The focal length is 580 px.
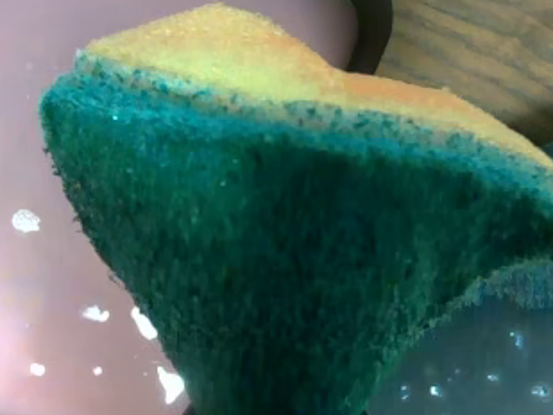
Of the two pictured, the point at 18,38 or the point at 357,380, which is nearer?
the point at 357,380

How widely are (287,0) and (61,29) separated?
0.095 meters

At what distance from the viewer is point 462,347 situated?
10.22 inches

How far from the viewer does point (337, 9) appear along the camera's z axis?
0.774ft

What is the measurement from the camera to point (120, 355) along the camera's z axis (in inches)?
10.49

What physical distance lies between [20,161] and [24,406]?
0.115 metres

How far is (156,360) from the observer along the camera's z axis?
0.266m

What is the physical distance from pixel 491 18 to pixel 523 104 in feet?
0.127

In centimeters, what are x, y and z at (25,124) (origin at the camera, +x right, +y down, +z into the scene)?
(-10.8, -3.6, 24.9)

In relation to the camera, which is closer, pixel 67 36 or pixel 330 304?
pixel 330 304

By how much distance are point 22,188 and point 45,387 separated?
0.093 m

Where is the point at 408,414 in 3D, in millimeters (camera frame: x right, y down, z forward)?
(60, 93, 265)

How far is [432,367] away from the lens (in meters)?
0.261

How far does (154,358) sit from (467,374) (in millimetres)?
141

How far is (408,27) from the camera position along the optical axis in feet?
0.791

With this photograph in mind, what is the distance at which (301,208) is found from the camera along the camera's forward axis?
55 millimetres

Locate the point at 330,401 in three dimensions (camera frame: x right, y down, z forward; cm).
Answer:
(0.6, 2.1, 6.3)

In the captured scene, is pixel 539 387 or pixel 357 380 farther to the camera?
pixel 539 387

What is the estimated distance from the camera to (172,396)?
26.9 cm

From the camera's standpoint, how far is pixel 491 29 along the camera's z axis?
24.0 cm

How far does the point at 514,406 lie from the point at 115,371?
0.182 meters
